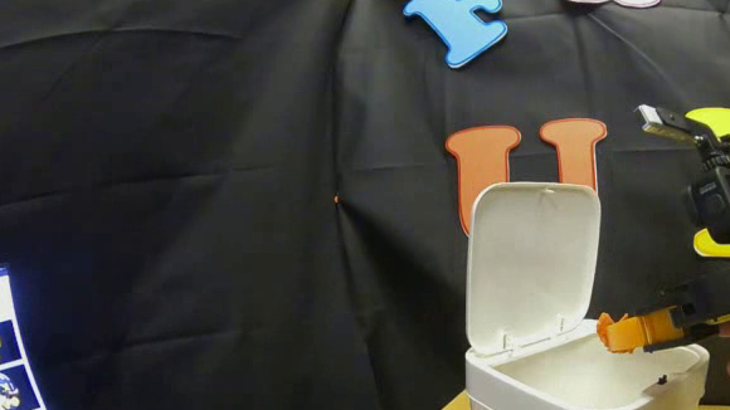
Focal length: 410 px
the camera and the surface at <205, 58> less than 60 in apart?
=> Yes.
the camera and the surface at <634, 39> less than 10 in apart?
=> No.
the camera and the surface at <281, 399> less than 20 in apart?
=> No.
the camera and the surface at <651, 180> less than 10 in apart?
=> No.
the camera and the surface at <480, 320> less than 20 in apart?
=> Yes.
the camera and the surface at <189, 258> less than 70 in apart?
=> Yes.
